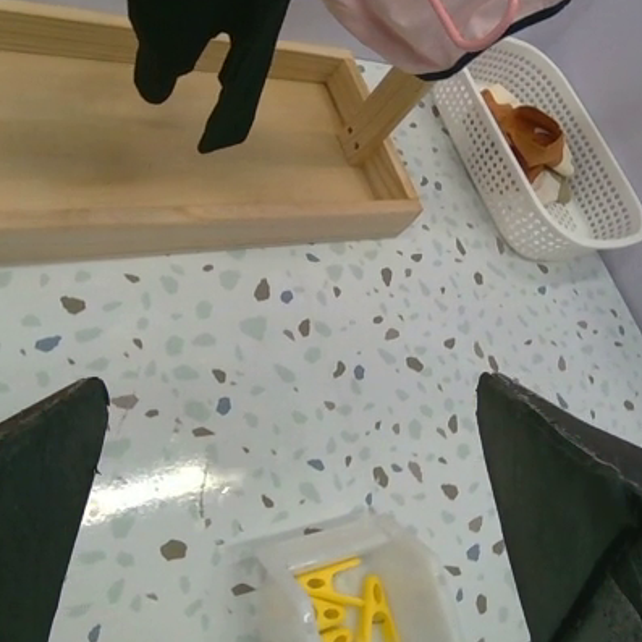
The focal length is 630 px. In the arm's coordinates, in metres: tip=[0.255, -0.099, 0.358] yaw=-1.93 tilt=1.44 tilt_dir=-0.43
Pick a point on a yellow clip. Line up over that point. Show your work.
Yellow clip: pixel (375, 612)
Going straight down, the gripper lands at: (54, 577)
Offset right in the picture ≈ 0.238 m
Offset up in the picture ≈ -0.010 m
Picture right, in the arm's axes = (cos(yaw), sin(yaw)) = (cos(-1.93), sin(-1.93)) = (-0.352, -0.936)
Picture up, in the arm's axes = (-sin(yaw), cos(yaw)) = (0.936, -0.352)
Move = offset right * picture right + offset up * picture up = 0.238 * (-0.352, -0.936) + (-0.010) * (0.936, -0.352) = (-0.093, -0.219) m
Target = tip + move = (0.255, -0.099) + (-0.093, -0.219) = (0.162, -0.318) m
Length of the move = sqrt((-0.093)^2 + (-0.219)^2) = 0.238 m
Lined up to begin with (within 0.02 m)? 0.238 >= 0.02, so no
